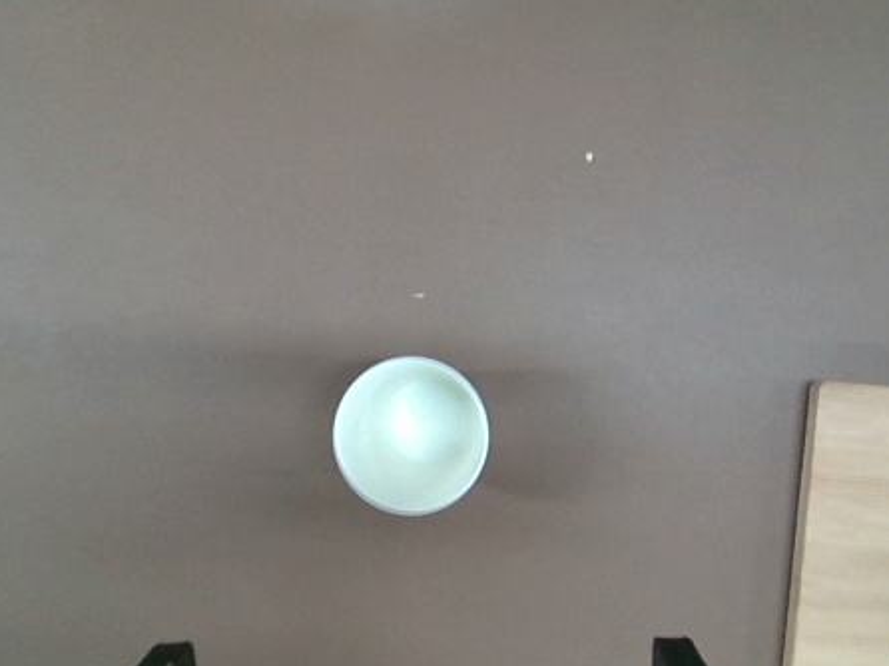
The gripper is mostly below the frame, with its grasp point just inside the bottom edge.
Distance from the claw tips to the cup at pixel column 411, row 425 is estimated at 0.291 meters.
